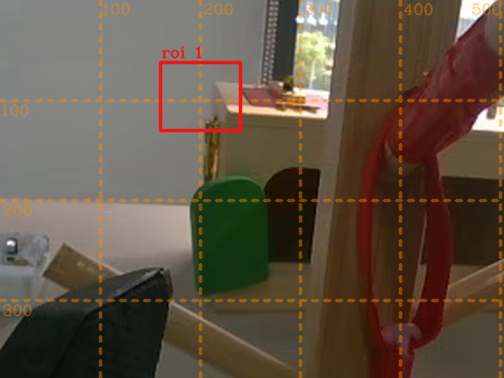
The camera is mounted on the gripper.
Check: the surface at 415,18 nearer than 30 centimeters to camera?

yes

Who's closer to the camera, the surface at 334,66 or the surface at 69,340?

the surface at 69,340

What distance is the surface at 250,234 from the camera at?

about 43.2 centimeters

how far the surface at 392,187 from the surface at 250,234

about 29.7 centimeters

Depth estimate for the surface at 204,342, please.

about 17.1 centimeters

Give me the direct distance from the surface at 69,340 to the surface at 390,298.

about 8.7 centimeters

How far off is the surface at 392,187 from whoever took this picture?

about 13.8 centimeters

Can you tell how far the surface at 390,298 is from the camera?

about 14.7 centimeters

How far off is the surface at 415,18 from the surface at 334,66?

about 1.9 centimeters

